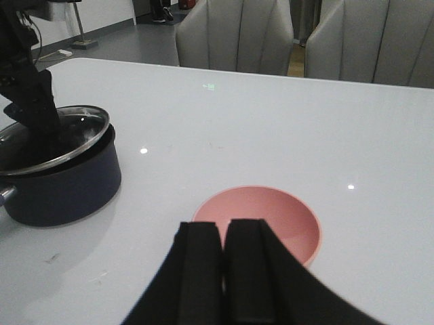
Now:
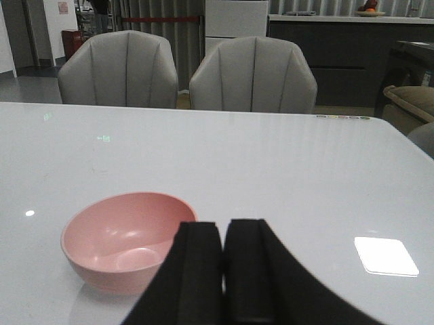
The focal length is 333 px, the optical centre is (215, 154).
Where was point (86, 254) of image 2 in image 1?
hidden
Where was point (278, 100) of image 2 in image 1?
[411, 64]
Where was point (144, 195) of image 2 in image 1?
[263, 189]
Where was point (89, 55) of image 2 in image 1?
[206, 11]
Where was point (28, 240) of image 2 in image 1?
[158, 214]
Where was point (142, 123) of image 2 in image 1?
[256, 93]
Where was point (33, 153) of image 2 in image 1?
[158, 121]
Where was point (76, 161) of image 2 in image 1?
[194, 133]
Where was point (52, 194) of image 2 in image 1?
[175, 168]
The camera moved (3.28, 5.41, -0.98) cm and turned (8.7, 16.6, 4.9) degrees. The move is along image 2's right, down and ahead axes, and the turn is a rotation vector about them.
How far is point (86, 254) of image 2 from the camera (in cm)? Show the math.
In image 1: hidden, so can't triangulate
Depth ≈ 33.9 cm
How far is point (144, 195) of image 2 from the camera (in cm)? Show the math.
In image 1: (263, 189)
Lens distortion: small
With the camera's turn undone = (263, 189) rotated by (-8.7, -16.6, -4.9) degrees = (171, 241)
Disparity in y = 241 - 195 = 46 px
Pixels from centre = 241 - 154 = 87 px
Depth = (focal length · move down - pixels from centre · move ahead) / disparity = (333 · 5.41 - 87 · (-0.98)) / 46 = (1801.53 - (-85.26)) / 46 = 1886.79 / 46 = 41.0 cm
